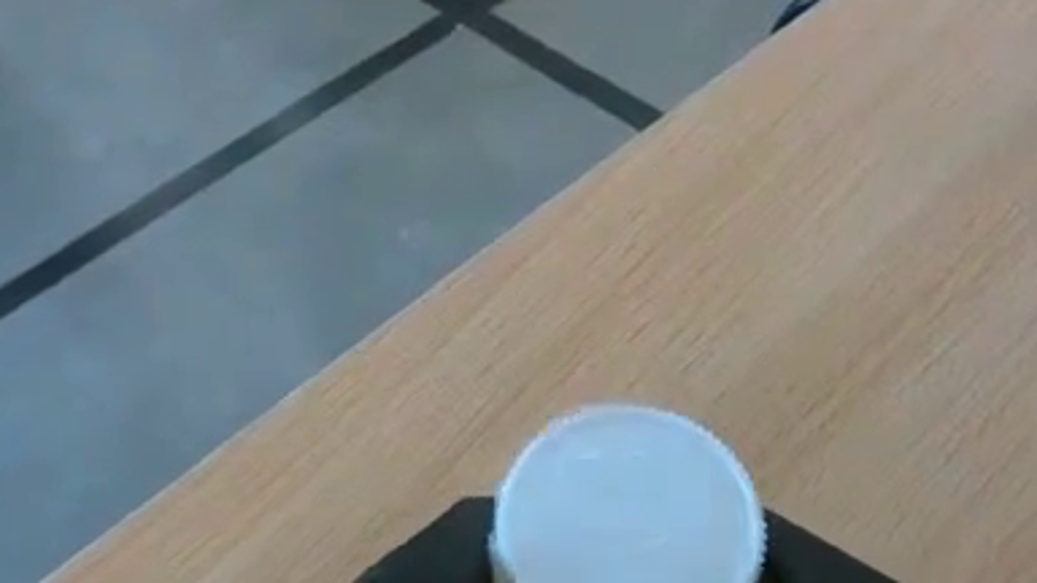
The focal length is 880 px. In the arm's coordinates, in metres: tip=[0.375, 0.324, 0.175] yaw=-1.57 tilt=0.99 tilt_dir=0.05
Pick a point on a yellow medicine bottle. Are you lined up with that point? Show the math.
Yellow medicine bottle: at (625, 576)
Going straight down, the gripper lands at: (624, 543)
Error right in the picture ≈ 0.000 m
Error up in the picture ≈ -0.014 m
Picture right, in the arm's axes = (cos(yaw), sin(yaw)) = (cos(-1.57), sin(-1.57)) = (0.001, -1.000)
Picture up, in the arm's axes = (-sin(yaw), cos(yaw)) = (1.000, 0.001)
Move = error right * picture right + error up * picture up = 0.000 * (0.001, -1.000) + (-0.014) * (1.000, 0.001) = (-0.014, 0.000) m
Target = tip + move = (0.375, 0.324) + (-0.014, 0.000) = (0.361, 0.324) m
Length of the move = sqrt((-0.014)^2 + 0.000^2) = 0.014 m
Lined up (within 0.02 m)? 0.014 < 0.02, so yes
